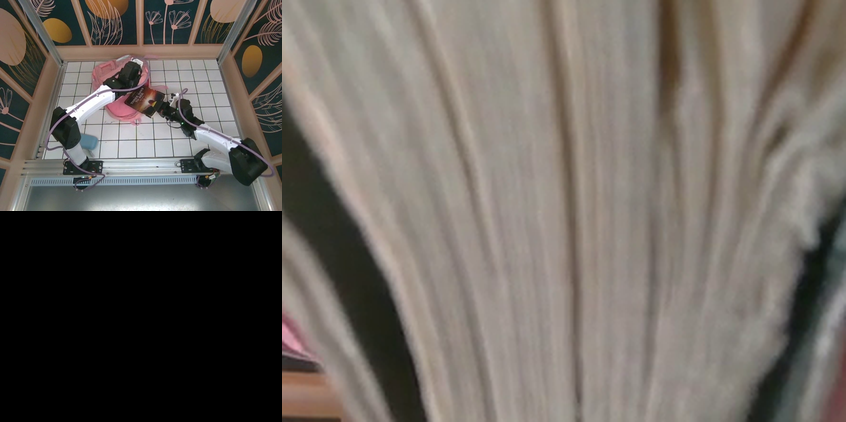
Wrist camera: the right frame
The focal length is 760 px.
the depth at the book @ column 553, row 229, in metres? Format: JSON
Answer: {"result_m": 0.05}
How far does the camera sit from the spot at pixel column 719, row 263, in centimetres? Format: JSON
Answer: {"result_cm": 5}
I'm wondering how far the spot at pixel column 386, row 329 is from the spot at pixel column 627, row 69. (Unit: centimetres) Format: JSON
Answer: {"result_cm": 2}
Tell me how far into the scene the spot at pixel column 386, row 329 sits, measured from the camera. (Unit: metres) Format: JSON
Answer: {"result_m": 0.05}
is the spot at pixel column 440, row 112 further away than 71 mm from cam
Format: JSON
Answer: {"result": false}
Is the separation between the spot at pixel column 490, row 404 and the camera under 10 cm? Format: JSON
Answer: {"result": true}
